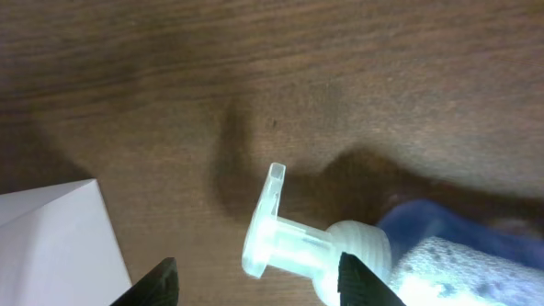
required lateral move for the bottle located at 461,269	right
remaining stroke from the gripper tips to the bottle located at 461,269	1.7 cm
